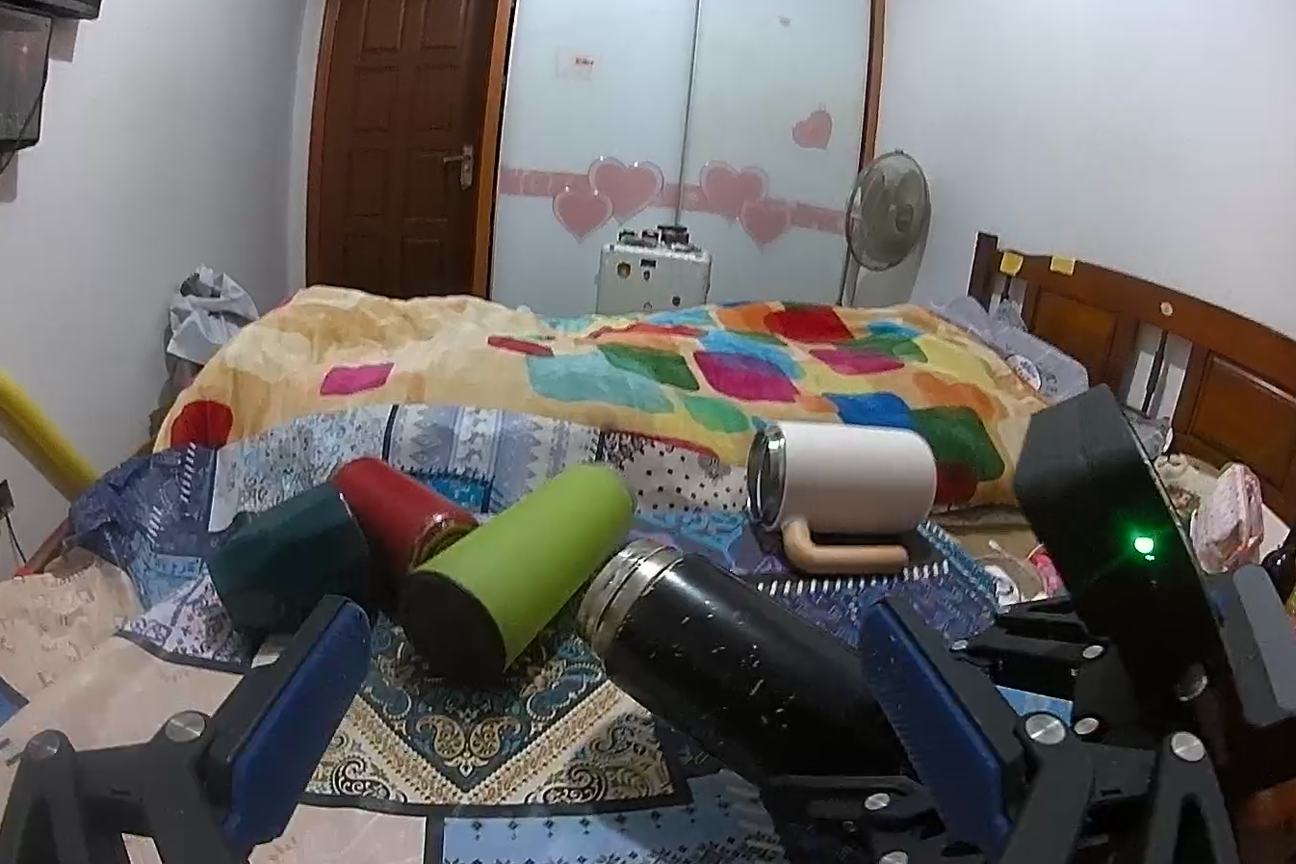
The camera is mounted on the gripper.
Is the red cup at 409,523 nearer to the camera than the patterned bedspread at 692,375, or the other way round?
The red cup.
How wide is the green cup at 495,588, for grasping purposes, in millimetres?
~59 millimetres.
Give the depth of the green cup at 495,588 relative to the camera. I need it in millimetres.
~261 millimetres.
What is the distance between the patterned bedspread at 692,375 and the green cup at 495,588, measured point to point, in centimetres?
~65.0 centimetres.
